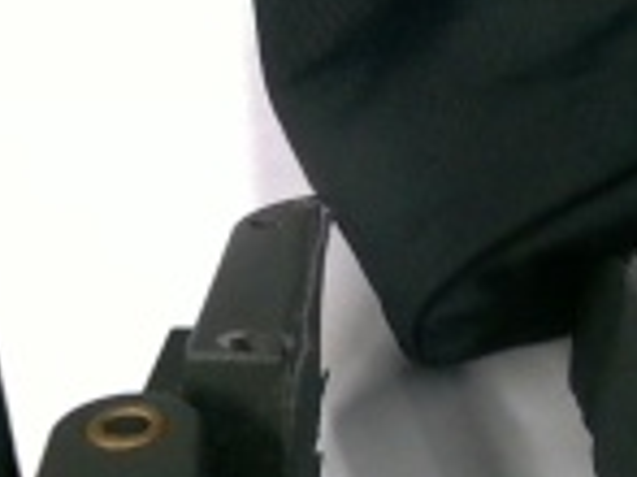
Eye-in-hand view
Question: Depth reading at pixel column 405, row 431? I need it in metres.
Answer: About 0.113 m

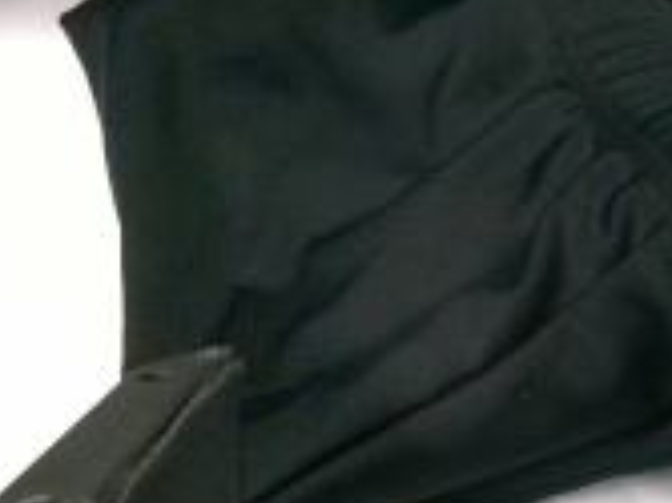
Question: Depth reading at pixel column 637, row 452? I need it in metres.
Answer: About 0.139 m

